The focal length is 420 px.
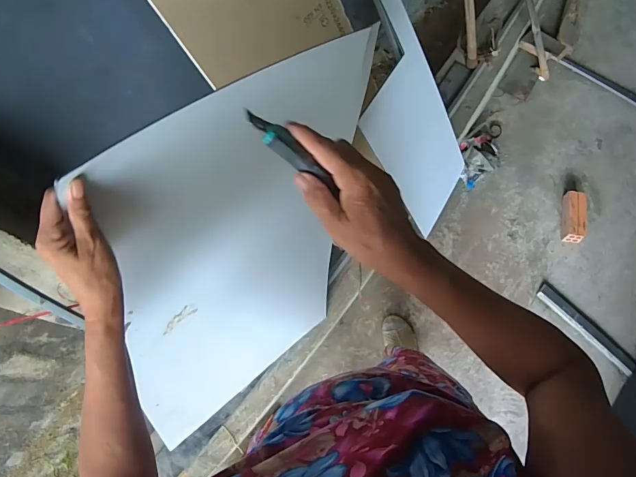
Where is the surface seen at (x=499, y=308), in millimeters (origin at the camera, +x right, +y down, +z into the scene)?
(167, 68, 363)

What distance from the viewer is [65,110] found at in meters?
0.634

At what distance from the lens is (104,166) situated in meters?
0.327

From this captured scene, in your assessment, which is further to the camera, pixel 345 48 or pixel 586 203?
pixel 586 203

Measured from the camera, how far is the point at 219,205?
1.827 feet

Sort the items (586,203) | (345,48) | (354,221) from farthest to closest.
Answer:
(586,203), (345,48), (354,221)

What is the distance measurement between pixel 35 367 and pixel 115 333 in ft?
2.864

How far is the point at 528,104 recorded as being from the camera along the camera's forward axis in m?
1.432

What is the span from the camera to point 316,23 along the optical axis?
80.9 cm

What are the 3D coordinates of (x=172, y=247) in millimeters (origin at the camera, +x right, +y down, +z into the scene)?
(-180, 14, 504)

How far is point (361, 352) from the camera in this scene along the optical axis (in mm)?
1289

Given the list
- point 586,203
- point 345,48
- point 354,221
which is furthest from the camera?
point 586,203

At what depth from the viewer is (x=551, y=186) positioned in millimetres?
1353

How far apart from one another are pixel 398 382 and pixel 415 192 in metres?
0.840

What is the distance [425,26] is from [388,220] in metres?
1.722

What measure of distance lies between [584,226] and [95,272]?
142.2 centimetres

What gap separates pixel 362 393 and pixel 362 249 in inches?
7.25

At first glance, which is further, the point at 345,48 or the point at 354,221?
the point at 345,48

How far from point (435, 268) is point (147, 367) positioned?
0.498 metres

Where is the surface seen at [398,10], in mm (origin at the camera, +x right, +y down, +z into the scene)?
(198, -543, 899)

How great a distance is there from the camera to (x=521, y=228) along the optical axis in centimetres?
133.2

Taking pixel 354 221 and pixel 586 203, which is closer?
pixel 354 221

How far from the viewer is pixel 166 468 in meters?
1.055
